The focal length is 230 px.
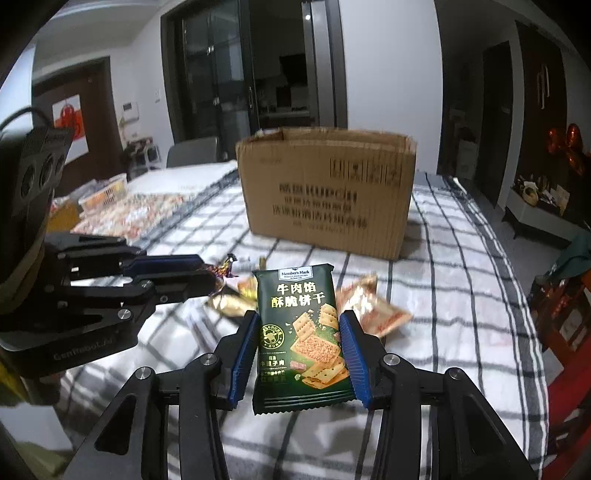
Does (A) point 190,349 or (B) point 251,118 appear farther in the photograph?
(B) point 251,118

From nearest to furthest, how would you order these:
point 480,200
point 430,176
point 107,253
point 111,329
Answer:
point 111,329 → point 107,253 → point 430,176 → point 480,200

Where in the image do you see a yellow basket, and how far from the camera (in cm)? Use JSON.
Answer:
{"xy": [106, 193], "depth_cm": 69.2}

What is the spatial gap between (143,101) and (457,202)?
2665mm

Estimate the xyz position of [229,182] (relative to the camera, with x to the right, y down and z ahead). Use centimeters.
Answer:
(-19.3, -17.0, 64.1)

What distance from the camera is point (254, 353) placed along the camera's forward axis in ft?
0.325

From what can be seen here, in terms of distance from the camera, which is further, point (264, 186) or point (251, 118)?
point (251, 118)

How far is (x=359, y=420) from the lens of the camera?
137 millimetres

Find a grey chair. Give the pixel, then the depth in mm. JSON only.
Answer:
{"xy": [191, 150], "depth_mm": 955}

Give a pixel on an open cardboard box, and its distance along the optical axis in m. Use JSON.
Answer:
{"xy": [327, 191], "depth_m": 0.276}

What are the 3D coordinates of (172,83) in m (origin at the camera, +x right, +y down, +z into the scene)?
(-1.124, -1.449, 1.516)

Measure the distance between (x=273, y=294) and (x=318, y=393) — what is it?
6.1 centimetres

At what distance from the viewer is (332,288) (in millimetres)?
132

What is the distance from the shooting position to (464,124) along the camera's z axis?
7.869ft

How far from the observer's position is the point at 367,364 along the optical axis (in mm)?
73

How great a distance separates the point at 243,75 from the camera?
140.0 centimetres

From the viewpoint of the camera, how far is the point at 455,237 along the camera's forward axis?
1.082 feet

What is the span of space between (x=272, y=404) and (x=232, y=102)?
197.5cm

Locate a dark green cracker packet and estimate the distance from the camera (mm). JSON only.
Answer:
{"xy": [301, 336], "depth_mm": 111}

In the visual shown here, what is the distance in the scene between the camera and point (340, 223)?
0.968 ft

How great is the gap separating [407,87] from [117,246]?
4.920 feet
